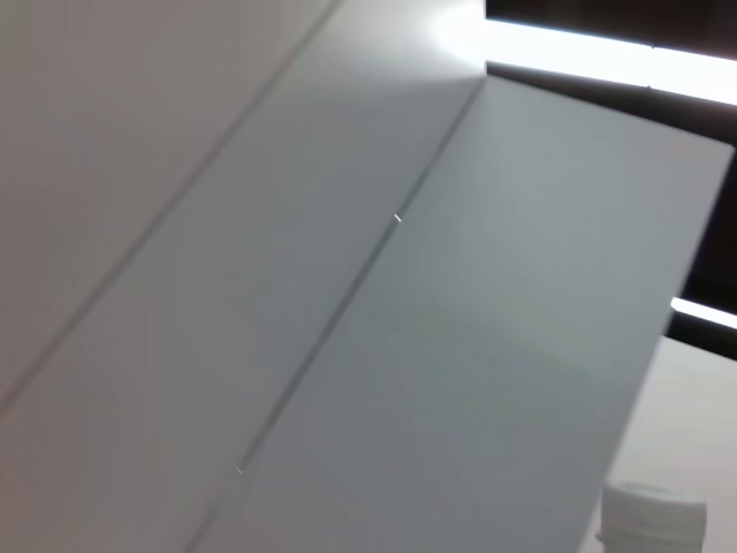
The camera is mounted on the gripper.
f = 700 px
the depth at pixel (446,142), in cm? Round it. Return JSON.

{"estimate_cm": 109}

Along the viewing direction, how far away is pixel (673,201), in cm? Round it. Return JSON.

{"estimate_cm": 102}

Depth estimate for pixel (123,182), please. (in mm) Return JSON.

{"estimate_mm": 531}

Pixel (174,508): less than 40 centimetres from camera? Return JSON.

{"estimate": false}

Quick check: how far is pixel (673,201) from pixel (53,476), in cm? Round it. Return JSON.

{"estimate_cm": 87}

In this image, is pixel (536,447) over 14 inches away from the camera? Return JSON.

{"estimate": true}

